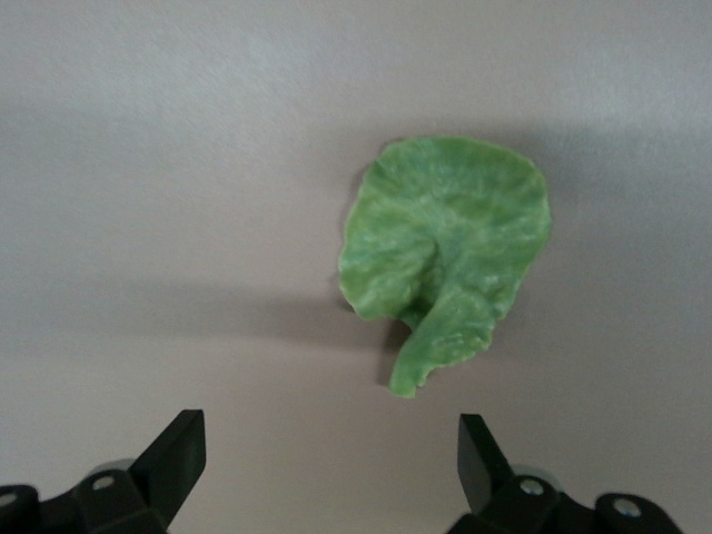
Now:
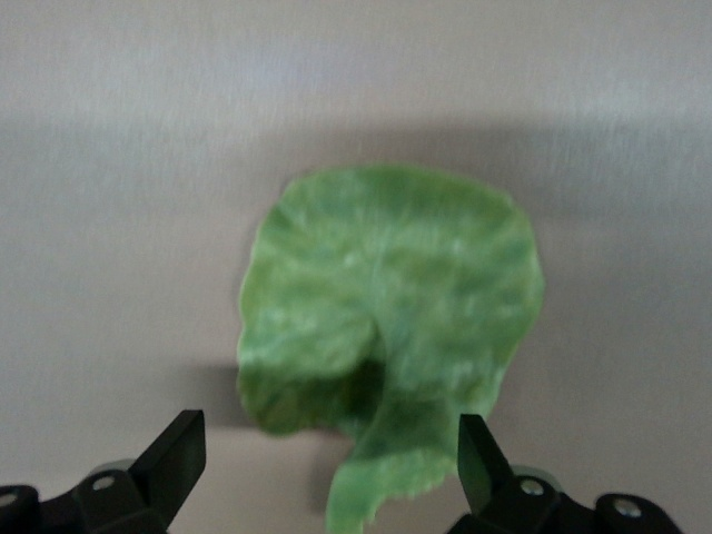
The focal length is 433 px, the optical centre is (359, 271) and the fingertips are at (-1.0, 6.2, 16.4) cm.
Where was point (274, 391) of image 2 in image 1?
[363, 288]
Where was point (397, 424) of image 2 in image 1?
[446, 314]
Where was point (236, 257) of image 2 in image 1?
[344, 195]
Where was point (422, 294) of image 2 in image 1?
[469, 224]
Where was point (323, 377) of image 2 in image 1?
[397, 280]
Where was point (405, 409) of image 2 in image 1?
[452, 304]
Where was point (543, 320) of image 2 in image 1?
[548, 247]
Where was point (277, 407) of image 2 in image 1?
[365, 299]
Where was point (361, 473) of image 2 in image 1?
[417, 349]
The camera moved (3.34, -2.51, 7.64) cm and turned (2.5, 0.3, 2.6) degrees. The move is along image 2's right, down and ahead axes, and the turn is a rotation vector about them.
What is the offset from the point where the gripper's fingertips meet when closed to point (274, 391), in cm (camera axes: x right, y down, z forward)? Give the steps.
Match in image 1: (363, 288)
Lens distortion: small
Corrected for the turn = (363, 288) rotated by (-2.5, -0.3, -2.6) degrees = (362, 307)
Shift in x = 362 - 274 = 88 px
Pixels from centre = 362 - 359 = 3 px
Depth = (focal length * move right - pixels from centre * move ahead) / shift = (433 * 3.34 - 3 * 7.64) / 88 = (1446.22 - 22.92) / 88 = 1423.3 / 88 = 16.2 cm
Right of the camera = (x - centre x) * depth / focal length = (274 - 359) * 16.2 / 433 = -3.2 cm
Down from the camera = (y - centre y) * depth / focal length = (391 - 271) * 16.2 / 433 = 4.5 cm
From the fingertips = (right, down, depth) - fingertips = (-3.2, 4.5, 16.2) - (-1.0, 6.2, 16.4) = (-2.2, -1.7, -0.2) cm
If I closed now, would that point be between the fingertips? maybe
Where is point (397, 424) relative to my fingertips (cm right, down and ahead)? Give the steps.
Match in image 1: (446, 314)
Lens distortion: small
Corrected for the turn = (446, 314) rotated by (-2.5, -0.3, -2.6) degrees = (446, 329)
Shift in y = 329 - 424 = -95 px
Pixels from centre = 329 - 271 = 58 px
Depth = (focal length * move down - pixels from centre * move ahead) / shift = (433 * (-2.51) - 58 * 7.64) / (-95) = (-1086.83 - 443.12) / (-95) = -1529.95 / (-95) = 16.1 cm
Right of the camera = (x - centre x) * depth / focal length = (397 - 359) * 16.1 / 433 = 1.4 cm
Down from the camera = (y - centre y) * depth / focal length = (424 - 271) * 16.1 / 433 = 5.7 cm
From the fingertips = (right, down, depth) - fingertips = (1.4, 5.7, 16.1) - (-1.0, 6.2, 16.4) = (2.4, -0.5, -0.3) cm
If I closed now, would that point be between the fingertips? maybe
